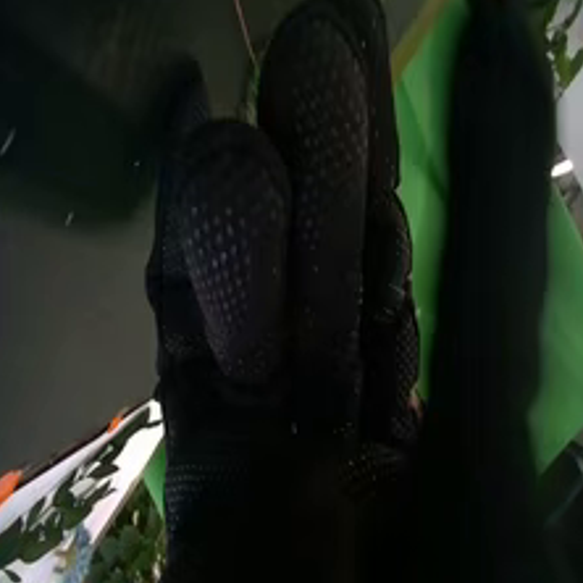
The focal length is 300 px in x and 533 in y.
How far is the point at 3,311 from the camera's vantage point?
0.095 m

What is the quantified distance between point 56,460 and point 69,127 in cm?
13.7

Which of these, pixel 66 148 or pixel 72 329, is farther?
pixel 72 329

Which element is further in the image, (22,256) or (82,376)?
(82,376)

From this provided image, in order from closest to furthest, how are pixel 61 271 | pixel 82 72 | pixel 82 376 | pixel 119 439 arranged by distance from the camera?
pixel 82 72, pixel 61 271, pixel 82 376, pixel 119 439

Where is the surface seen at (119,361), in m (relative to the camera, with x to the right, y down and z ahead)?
(-0.096, 0.022, 0.167)

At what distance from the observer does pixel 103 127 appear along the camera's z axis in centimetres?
8.8

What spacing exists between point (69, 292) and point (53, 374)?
33 millimetres

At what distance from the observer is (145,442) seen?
286 mm

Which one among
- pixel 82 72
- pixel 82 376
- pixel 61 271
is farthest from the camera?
pixel 82 376

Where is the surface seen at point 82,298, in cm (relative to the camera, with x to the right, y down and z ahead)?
(-8.3, 0.1, 11.8)

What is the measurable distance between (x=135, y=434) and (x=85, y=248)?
17.4cm

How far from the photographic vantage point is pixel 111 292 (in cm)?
13.0

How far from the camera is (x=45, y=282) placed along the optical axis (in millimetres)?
101

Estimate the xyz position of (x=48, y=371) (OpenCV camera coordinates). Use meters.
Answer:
(-0.103, 0.019, 0.125)

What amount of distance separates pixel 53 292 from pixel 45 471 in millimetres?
95

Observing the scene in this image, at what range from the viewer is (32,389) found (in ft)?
0.404

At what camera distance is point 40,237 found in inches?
3.60

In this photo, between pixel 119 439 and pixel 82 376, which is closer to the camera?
pixel 82 376

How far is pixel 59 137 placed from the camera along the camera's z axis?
80 millimetres

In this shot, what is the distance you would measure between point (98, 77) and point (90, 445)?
6.47 inches

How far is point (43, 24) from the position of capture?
0.214 ft

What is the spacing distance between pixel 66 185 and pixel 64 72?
0.076ft
